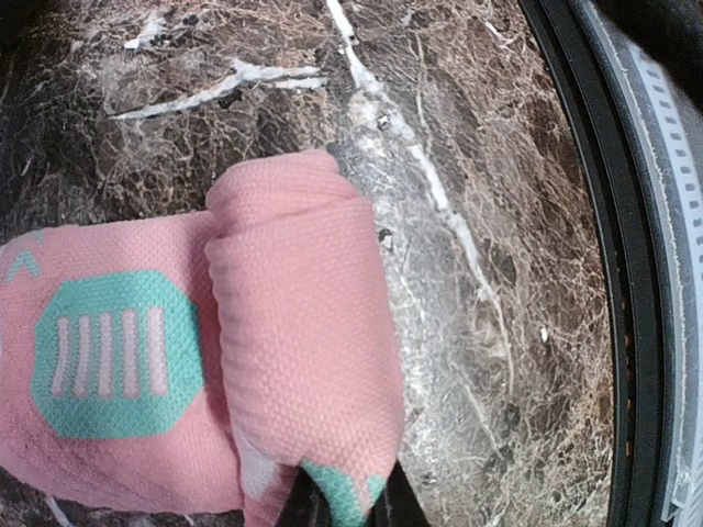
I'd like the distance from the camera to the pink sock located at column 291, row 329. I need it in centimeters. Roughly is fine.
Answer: ~7 centimeters
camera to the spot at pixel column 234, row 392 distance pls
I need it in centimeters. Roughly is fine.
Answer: ~8 centimeters
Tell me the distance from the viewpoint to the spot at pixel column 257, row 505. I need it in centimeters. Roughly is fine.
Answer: ~8 centimeters
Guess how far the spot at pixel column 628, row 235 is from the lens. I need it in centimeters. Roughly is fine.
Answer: ~14 centimeters
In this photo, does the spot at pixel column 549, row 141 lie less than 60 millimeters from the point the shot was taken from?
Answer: no
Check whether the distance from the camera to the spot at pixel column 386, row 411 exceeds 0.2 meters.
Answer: no
